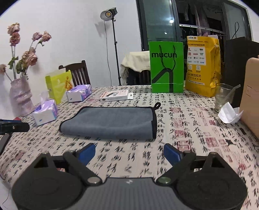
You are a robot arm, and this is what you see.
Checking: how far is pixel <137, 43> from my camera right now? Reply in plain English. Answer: Pixel <137, 43> sits about 1.71 metres away.
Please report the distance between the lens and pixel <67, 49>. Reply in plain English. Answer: It's 0.97 metres away.
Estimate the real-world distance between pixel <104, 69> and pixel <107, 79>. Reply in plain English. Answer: Just about 0.17 metres.
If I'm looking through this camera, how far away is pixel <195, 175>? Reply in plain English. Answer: Estimated at 0.05 metres.
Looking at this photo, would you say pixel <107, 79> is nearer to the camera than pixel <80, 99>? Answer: No.
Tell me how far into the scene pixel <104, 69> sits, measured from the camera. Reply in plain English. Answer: The camera is 1.68 metres from pixel <104, 69>.
